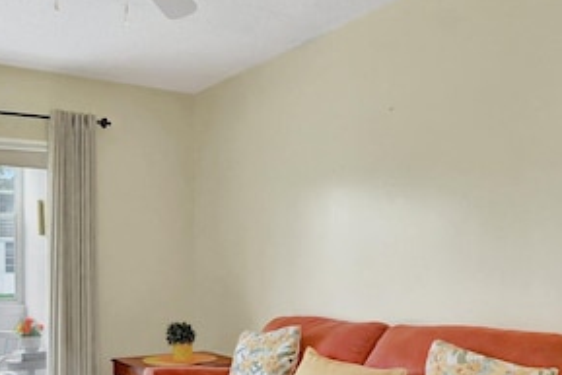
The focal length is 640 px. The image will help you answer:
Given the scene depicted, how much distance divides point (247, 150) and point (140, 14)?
131 cm

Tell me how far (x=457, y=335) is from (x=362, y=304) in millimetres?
775

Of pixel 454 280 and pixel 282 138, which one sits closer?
pixel 454 280

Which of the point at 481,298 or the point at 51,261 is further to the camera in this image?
the point at 51,261

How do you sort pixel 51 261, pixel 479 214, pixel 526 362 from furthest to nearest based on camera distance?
pixel 51 261 > pixel 479 214 > pixel 526 362

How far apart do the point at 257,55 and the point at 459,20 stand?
1.43m

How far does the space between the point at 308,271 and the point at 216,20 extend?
5.04 ft

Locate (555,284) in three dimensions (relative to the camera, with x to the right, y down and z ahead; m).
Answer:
(1.08, 0.40, 2.72)

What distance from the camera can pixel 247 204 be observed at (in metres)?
4.42

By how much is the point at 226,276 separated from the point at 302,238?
33.7 inches

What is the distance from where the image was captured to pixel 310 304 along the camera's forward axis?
386 centimetres

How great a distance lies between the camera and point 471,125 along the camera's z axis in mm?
3100

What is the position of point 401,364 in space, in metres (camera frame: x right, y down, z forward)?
(0.54, 0.82, 2.98)

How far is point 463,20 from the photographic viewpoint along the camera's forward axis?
10.4 ft

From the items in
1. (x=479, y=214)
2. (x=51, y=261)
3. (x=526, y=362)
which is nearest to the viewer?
(x=526, y=362)

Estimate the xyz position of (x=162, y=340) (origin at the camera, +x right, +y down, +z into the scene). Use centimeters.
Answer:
(-89, 115, 466)

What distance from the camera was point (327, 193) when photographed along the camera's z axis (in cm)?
382

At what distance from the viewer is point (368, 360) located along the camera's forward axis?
10.4ft

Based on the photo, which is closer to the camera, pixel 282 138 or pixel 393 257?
pixel 393 257

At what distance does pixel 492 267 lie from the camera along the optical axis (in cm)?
294

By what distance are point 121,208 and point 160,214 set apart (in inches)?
12.6

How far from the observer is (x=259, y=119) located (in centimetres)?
438

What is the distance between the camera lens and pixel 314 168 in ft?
12.9
